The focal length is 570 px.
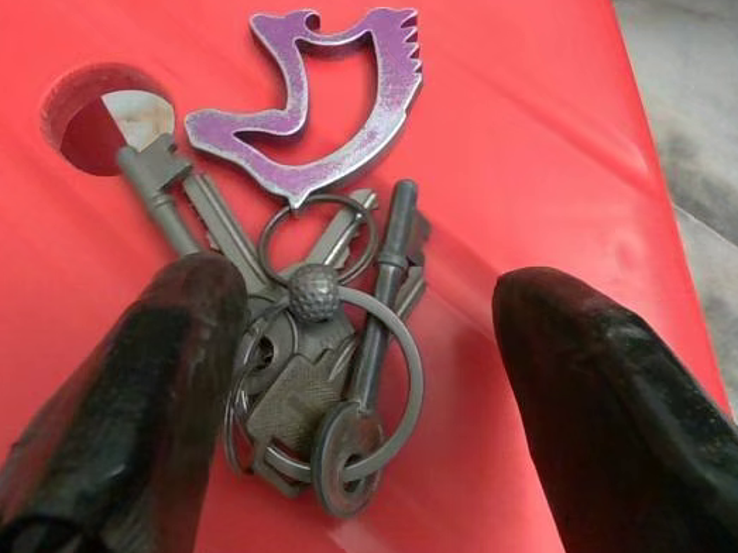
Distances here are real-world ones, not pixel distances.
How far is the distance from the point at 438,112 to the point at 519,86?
21mm

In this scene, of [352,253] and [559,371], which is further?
[352,253]

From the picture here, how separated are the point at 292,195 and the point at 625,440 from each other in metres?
0.077

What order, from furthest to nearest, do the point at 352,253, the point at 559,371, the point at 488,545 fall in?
the point at 352,253 → the point at 488,545 → the point at 559,371

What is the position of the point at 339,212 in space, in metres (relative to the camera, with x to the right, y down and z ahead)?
(-0.006, -0.013, 0.117)

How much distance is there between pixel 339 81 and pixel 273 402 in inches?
3.03

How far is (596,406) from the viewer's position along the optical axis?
68 millimetres

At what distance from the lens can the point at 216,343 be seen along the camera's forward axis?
0.078 meters

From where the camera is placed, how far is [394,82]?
128 mm

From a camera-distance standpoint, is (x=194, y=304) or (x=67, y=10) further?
(x=67, y=10)

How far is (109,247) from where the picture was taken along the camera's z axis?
0.371ft

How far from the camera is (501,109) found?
0.131 m

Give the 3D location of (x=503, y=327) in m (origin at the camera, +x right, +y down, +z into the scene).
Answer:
(0.024, 0.009, 0.104)

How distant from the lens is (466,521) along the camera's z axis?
3.88 inches

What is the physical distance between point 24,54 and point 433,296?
11.1cm

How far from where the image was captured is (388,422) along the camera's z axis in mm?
107

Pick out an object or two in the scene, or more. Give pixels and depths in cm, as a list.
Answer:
- keys (315,383): 9.9 cm
- stool (34,340): 10.5 cm

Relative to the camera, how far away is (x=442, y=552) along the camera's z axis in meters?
0.097
